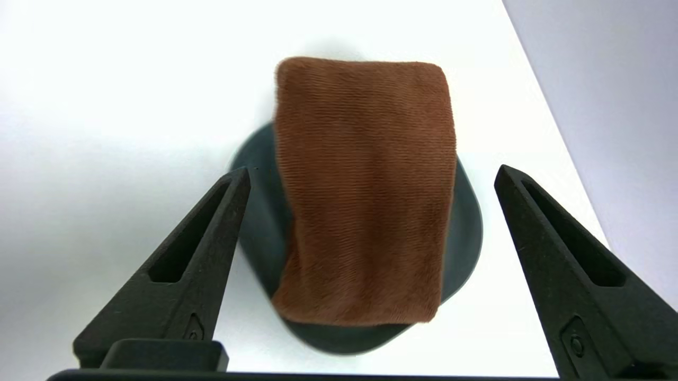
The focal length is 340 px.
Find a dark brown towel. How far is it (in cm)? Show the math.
Pixel: (366, 141)
Edges: (363, 325), (366, 62)
Span in pixels = √((366 - 363)² + (325 - 62)²) = 263 px
True span ≈ 12.6 cm
Distance from the camera = focal length × true span / span in pixels = 340 × 12.6 / 263 = 16.3 cm
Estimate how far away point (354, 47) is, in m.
0.231
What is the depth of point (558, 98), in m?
0.295
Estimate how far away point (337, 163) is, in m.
0.151
